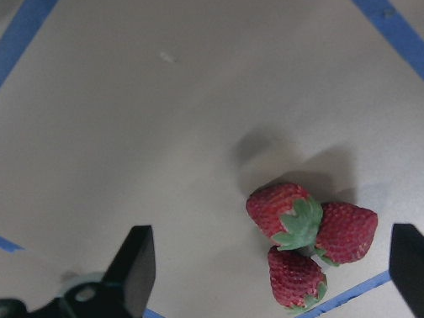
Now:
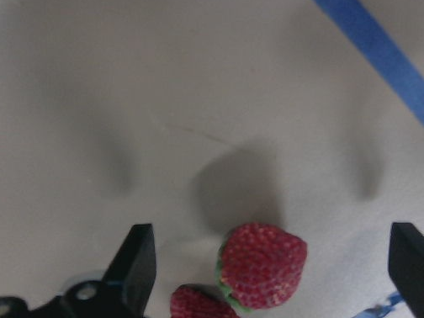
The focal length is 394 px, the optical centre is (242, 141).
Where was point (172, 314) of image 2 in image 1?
[271, 267]
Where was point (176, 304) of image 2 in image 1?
[274, 260]
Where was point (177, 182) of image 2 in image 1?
[279, 176]
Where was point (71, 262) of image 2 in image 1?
[193, 232]
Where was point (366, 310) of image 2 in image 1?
hidden
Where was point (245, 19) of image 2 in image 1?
[341, 64]
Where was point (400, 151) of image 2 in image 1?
out of view
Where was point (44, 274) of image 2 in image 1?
[171, 241]
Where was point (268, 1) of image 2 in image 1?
[361, 51]
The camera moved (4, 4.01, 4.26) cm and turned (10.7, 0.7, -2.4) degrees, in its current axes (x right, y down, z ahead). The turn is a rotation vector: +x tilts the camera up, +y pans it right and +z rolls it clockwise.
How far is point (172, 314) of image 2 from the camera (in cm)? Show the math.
In image 1: (271, 267)
Lens distortion: small
With the camera's turn undone = (271, 267) rotated by (-10.7, -0.7, 2.4) degrees = (261, 355)
Disparity in x = 261 - 172 = 89 px
Pixels from centre = 261 - 242 = 19 px
Depth = (focal length * move right - pixels from centre * move ahead) / disparity = (394 * 4 - 19 * 4.26) / 89 = (1576 - 80.94) / 89 = 1495.06 / 89 = 16.8 cm
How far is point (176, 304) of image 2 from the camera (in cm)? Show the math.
In image 1: (274, 260)
Lens distortion: small
With the camera's turn undone = (274, 260) rotated by (-10.7, -0.7, 2.4) degrees = (264, 347)
Disparity in x = 264 - 176 = 88 px
Pixels from centre = 264 - 242 = 22 px
Depth = (focal length * move right - pixels from centre * move ahead) / disparity = (394 * 4 - 22 * 4.26) / 88 = (1576 - 93.72) / 88 = 1482.28 / 88 = 16.8 cm
